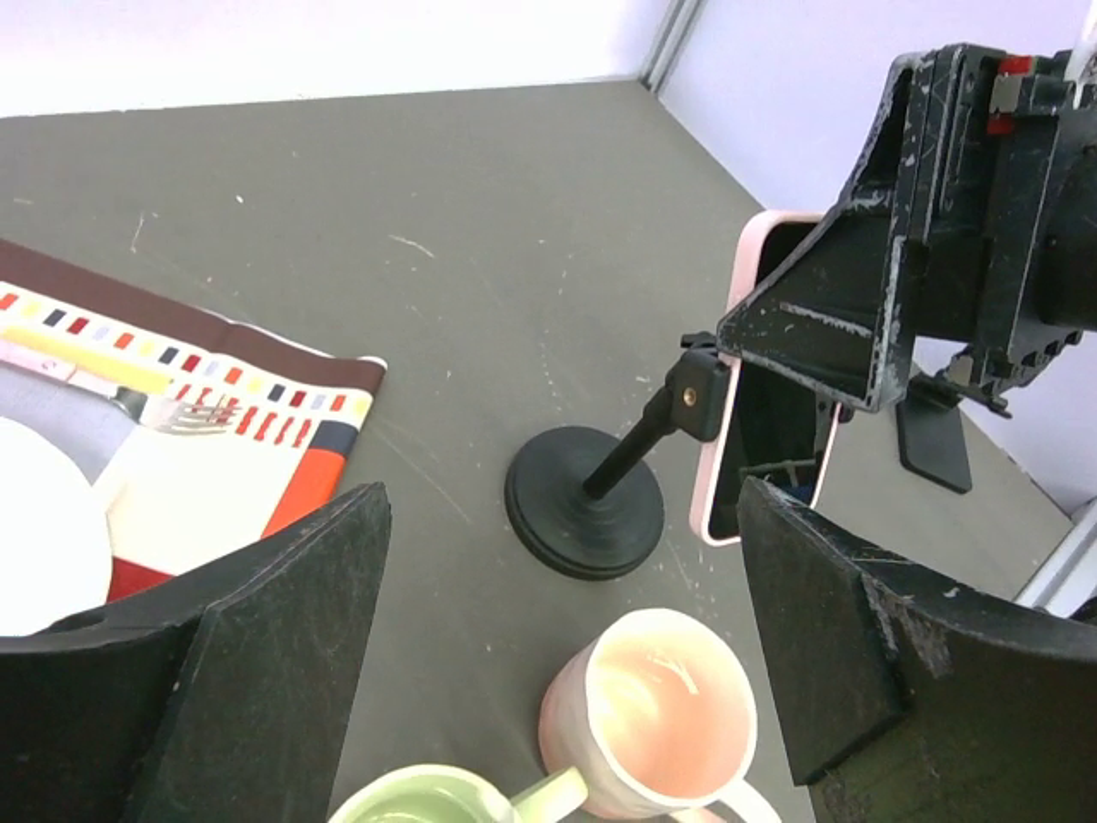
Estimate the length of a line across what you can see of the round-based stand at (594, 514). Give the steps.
True size ≈ 10.8 cm
Opposite edges: (523, 448), (642, 559)
Size in the image = √((642 - 523)² + (559 - 448)²) = 163 px
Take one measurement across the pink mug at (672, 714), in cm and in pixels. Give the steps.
True size ≈ 10.6 cm
Opposite edges: (542, 711), (757, 717)
Size in the image = √((757 - 542)² + (717 - 711)²) = 215 px
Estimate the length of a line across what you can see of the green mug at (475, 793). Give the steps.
True size ≈ 9.7 cm
Opposite edges: (357, 793), (587, 793)
Size in the image = 587 - 357 = 230 px
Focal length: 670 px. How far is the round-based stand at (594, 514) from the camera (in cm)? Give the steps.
Distance = focal length · true size / size in the image = 670 · 10.8 / 163 = 44.4 cm
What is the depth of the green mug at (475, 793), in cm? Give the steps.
Distance = focal length · true size / size in the image = 670 · 9.7 / 230 = 28.3 cm
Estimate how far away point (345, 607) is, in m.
0.120
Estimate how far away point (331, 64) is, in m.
0.638
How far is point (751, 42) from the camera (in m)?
0.794
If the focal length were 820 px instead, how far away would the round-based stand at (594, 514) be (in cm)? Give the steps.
Distance = focal length · true size / size in the image = 820 · 10.8 / 163 = 54.3 cm
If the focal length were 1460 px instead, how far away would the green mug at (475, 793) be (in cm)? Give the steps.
Distance = focal length · true size / size in the image = 1460 · 9.7 / 230 = 61.6 cm
